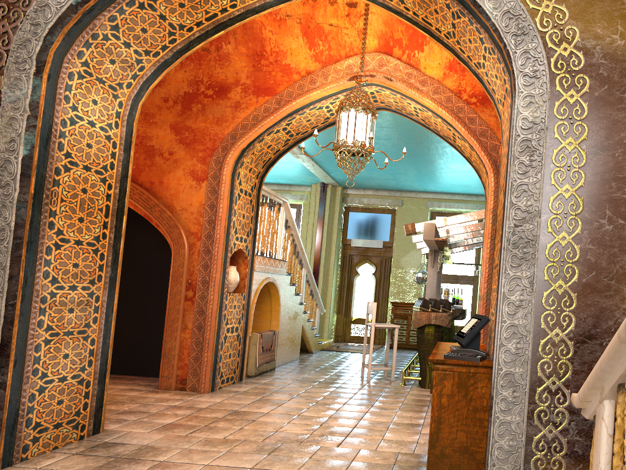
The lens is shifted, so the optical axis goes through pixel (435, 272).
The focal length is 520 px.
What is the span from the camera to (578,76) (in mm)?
3781

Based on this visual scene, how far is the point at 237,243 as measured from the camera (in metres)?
7.57

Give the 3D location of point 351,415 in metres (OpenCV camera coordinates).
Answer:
(-1.02, 1.72, 6.24)

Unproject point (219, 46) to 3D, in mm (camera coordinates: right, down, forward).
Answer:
(-3036, -3063, 7079)

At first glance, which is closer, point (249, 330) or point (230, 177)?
point (230, 177)

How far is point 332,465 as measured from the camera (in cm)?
443

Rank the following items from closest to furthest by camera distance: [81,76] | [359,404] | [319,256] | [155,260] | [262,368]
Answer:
1. [81,76]
2. [359,404]
3. [155,260]
4. [262,368]
5. [319,256]

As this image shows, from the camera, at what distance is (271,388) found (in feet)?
25.0

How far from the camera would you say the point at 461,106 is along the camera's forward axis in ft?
23.1

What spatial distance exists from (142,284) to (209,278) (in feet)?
5.51

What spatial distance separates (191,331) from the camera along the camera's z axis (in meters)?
7.08

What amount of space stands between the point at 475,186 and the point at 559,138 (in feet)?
33.0

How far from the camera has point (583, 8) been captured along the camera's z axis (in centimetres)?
381

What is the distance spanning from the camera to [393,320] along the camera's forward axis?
1419cm

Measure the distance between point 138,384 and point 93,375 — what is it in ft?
9.26

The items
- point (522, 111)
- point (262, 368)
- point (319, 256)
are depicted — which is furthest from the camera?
point (319, 256)

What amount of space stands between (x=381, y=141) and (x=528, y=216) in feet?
23.2

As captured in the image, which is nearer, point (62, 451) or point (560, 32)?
point (560, 32)

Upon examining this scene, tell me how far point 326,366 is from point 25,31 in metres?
7.32

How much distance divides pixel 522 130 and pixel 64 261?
12.6 feet

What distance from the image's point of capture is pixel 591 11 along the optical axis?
381 cm

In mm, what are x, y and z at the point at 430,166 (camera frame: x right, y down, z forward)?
(-221, -2416, 11856)

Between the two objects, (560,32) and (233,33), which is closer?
(560,32)
